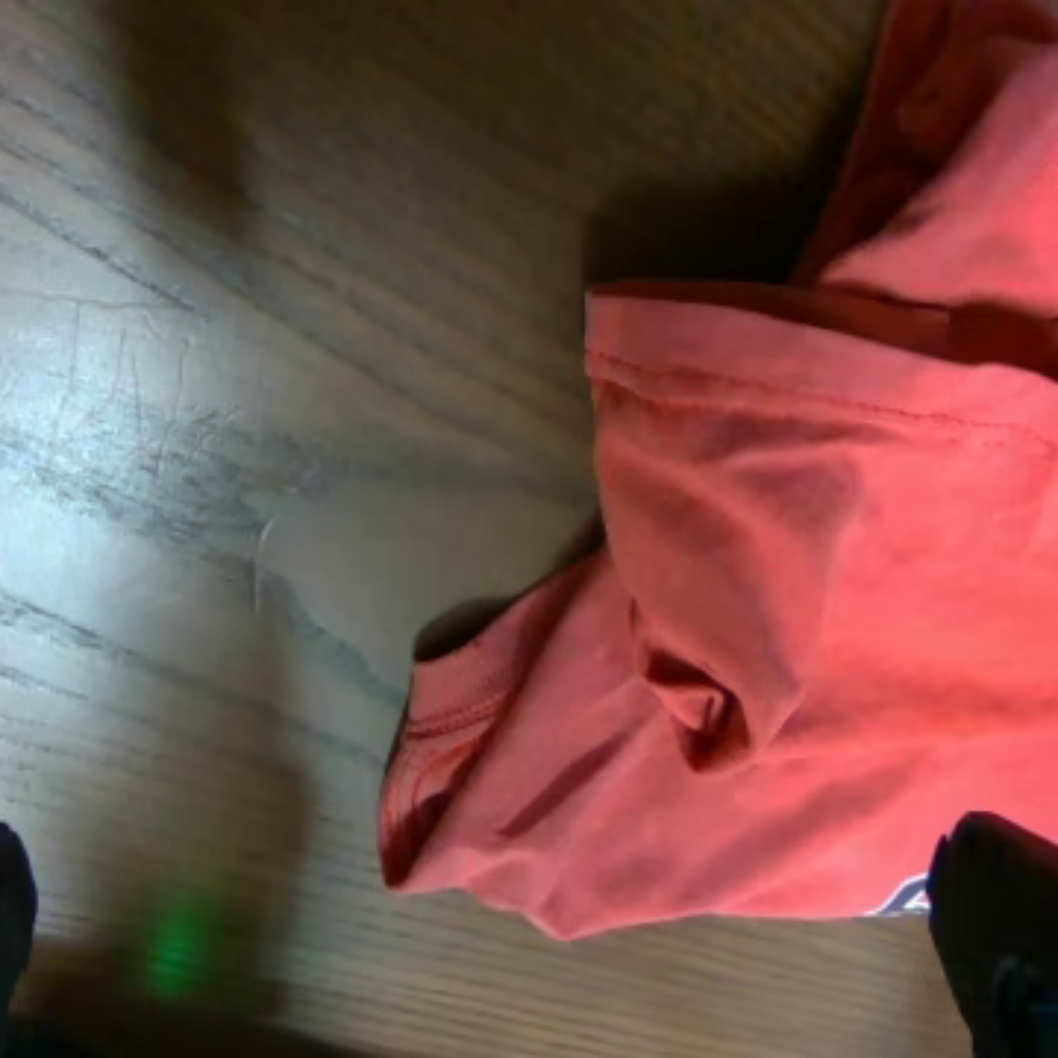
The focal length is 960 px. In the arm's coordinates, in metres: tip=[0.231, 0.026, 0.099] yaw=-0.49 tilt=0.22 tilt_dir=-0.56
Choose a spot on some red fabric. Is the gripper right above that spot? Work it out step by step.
Red fabric: pixel (1009, 465)
Spot straight below the gripper: (356, 450)
Gap right in the image ≈ 0.132 m
Gap up in the image ≈ -0.002 m
Image right, in the arm's axes = (cos(yaw), sin(yaw)) = (cos(-0.49), sin(-0.49)) = (0.882, -0.471)
Image up, in the arm's axes = (-sin(yaw), cos(yaw)) = (0.471, 0.882)
Move = gap right × image right + gap up × image up = 0.132 × (0.882, -0.471) + (-0.002) × (0.471, 0.882) = (0.115, -0.064) m
Target = tip + move = (0.231, 0.026) + (0.115, -0.064) = (0.346, -0.038) m
Distance to move = √(0.115² + (-0.064)²) = 0.132 m
Lined up (within 0.02 m)? 0.132 ≥ 0.02, so no
